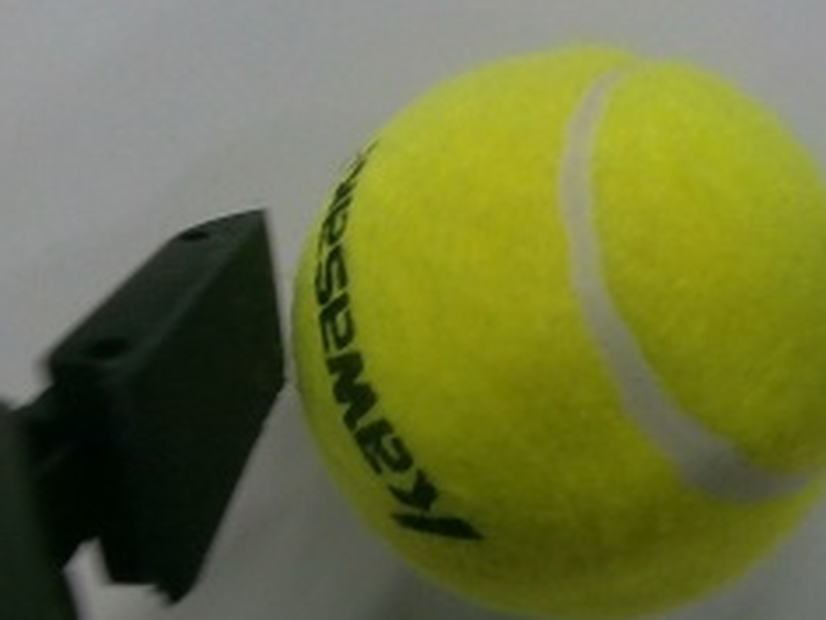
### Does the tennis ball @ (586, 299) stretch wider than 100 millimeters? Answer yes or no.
no

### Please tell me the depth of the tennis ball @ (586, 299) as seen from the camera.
2.3 inches

